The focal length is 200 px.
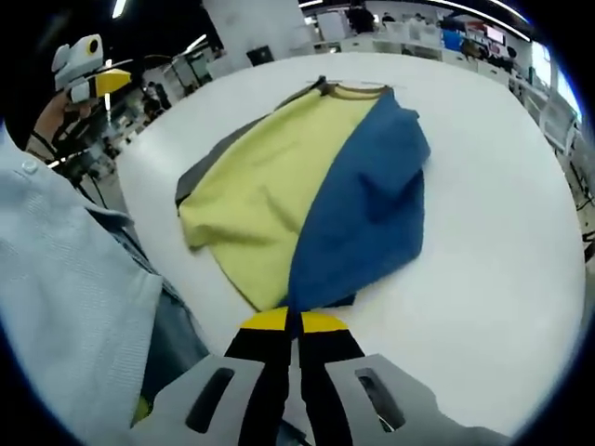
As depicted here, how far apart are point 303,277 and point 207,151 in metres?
0.340

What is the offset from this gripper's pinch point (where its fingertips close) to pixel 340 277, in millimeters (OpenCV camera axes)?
(21, -18, 5)

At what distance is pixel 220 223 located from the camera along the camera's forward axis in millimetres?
201

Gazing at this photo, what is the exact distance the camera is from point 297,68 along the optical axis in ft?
2.127

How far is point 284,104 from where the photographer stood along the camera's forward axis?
12.28 inches

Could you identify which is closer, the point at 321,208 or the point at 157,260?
the point at 321,208

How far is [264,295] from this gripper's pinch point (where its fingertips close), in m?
0.043

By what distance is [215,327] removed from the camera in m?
0.149

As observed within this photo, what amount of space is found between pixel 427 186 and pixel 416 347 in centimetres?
15.2

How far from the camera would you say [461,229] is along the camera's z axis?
0.132 metres

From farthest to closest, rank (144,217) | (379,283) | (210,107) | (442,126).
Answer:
(210,107) > (144,217) > (442,126) > (379,283)

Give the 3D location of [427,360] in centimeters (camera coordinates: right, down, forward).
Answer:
(9.3, 9.6, 8.9)

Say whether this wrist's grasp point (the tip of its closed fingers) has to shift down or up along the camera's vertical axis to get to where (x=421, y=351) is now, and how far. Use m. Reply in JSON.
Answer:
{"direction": "down", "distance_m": 0.034}

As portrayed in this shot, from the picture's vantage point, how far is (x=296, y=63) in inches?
29.17

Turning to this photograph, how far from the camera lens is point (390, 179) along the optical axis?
0.158m

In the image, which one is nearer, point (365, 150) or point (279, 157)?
point (365, 150)

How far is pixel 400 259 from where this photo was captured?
137mm

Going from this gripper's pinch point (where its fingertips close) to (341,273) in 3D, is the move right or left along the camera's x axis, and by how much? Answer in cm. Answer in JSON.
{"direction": "right", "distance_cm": 2.2}

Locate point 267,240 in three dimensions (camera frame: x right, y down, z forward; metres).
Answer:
(-0.025, 0.015, 0.182)

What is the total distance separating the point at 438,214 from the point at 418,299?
83 mm

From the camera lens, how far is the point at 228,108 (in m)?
0.515

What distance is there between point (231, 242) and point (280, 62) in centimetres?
121.9

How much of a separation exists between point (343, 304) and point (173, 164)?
1.485ft

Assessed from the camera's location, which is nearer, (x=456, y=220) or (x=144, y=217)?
(x=456, y=220)

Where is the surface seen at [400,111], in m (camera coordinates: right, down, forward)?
(0.139, -0.148, 0.200)

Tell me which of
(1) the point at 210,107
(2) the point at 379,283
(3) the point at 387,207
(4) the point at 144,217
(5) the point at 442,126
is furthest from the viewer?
(1) the point at 210,107

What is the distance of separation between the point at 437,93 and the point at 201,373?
0.556 metres
